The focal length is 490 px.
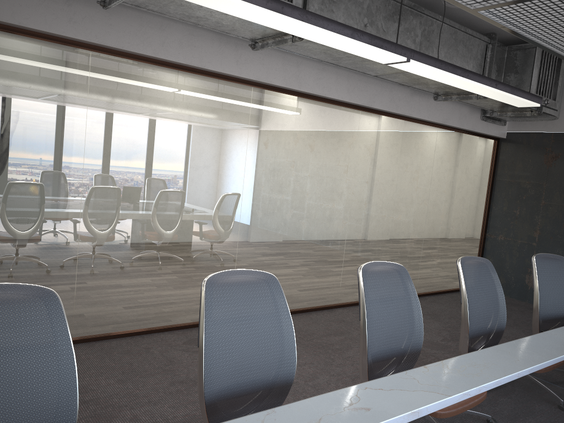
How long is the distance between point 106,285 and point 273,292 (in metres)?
2.48

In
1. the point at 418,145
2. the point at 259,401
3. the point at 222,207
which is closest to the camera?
the point at 259,401

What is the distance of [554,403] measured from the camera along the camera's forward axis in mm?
2115

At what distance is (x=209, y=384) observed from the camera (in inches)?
76.3

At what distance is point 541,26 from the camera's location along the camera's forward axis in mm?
1979

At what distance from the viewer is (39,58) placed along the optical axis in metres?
3.65

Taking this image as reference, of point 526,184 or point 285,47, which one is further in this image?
point 526,184

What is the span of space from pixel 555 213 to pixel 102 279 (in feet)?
20.3

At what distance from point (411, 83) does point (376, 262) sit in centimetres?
316

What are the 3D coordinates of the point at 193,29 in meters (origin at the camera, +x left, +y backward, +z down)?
(0.77, -4.23, -1.58)

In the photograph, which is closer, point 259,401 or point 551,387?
point 259,401

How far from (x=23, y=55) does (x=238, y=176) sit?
2.10m

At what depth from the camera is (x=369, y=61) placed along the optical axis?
14.6ft

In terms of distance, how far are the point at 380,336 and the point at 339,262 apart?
10.9ft

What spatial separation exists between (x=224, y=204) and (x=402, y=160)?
2.72 meters

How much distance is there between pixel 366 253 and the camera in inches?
244

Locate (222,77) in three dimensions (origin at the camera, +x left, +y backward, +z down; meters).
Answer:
(0.55, -4.57, -1.26)

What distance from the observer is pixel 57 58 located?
146 inches

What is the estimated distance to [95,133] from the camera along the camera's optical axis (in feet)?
13.0

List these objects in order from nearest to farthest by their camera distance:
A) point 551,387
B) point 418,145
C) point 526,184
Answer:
point 551,387 < point 418,145 < point 526,184

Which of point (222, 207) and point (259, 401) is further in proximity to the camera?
point (222, 207)

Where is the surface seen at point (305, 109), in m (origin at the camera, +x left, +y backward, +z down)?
(-0.25, -5.26, -1.10)

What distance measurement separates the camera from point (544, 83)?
5.54 metres
